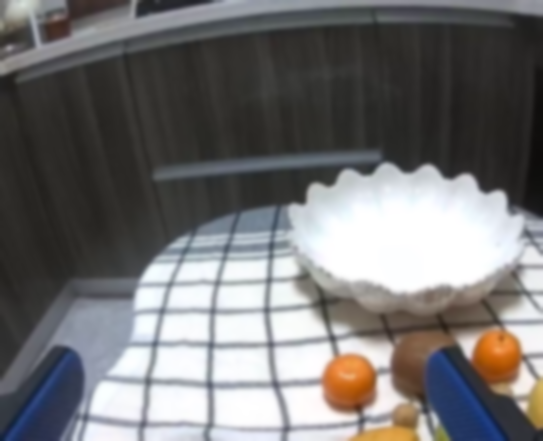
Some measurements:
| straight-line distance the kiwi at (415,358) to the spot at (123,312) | 1094 mm |
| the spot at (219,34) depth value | 877 mm |
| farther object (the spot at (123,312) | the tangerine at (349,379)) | the spot at (123,312) |
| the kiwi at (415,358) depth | 310 mm |
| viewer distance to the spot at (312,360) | 379 mm |
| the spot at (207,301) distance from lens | 472 mm |
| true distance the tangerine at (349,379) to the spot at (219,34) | 810 mm |
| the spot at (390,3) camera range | 802 mm |
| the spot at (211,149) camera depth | 1019 mm |
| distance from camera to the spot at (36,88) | 945 mm |
